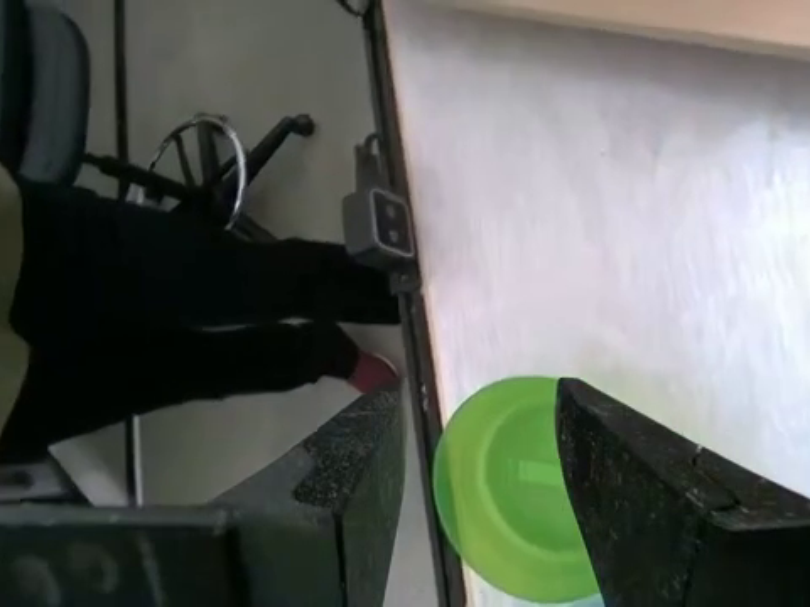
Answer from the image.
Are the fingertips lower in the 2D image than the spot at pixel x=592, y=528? No.
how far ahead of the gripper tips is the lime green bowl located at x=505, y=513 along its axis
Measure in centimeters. Something like 18.1 centimeters.
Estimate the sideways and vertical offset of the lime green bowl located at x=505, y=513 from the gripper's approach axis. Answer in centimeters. Aligning the claw with the lime green bowl located at x=505, y=513 in the gripper frame takes 3.6 centimeters right and 18.7 centimeters down.
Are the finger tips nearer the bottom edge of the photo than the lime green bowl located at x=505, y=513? No.
